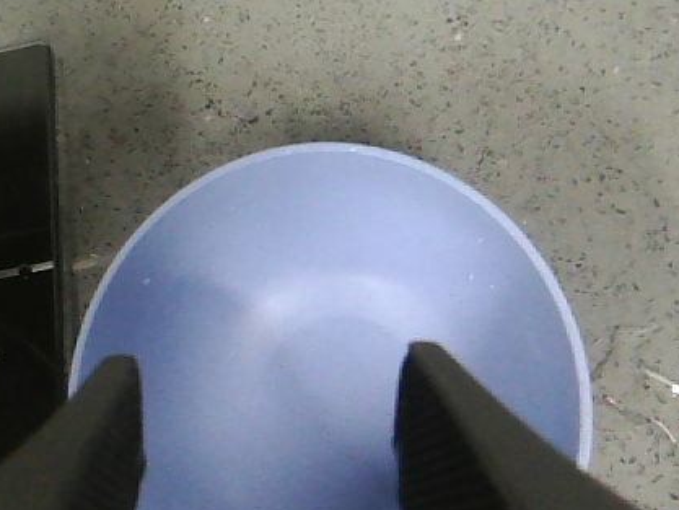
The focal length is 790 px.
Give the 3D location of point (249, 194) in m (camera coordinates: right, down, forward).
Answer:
(-0.030, -0.020, 0.265)

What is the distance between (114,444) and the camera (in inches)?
3.72

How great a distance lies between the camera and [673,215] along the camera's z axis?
11.94 inches

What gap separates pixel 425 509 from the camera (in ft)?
0.34

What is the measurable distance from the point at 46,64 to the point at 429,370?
0.30 meters

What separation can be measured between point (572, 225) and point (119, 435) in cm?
24.1

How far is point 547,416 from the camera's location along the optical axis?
9.30 inches

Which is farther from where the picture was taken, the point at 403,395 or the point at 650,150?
the point at 650,150

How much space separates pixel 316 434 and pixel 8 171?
17.6cm

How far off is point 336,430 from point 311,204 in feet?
0.27

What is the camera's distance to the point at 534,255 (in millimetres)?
238

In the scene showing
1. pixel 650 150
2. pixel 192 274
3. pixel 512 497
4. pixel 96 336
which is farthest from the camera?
pixel 650 150

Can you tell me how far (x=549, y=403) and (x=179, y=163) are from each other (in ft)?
0.59

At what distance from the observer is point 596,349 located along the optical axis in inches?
11.63

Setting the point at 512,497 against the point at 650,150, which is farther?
the point at 650,150

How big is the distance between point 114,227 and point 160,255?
0.08 m

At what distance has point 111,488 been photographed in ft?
0.31

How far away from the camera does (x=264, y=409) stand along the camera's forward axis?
0.30 metres

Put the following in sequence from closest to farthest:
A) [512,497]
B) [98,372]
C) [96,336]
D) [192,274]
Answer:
[512,497] → [98,372] → [96,336] → [192,274]

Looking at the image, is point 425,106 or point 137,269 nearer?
point 137,269

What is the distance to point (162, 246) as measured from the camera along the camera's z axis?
0.864ft

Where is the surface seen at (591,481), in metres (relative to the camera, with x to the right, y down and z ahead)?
(0.024, 0.022, 0.083)

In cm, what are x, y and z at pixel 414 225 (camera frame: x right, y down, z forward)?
(2.5, -1.0, 26.9)
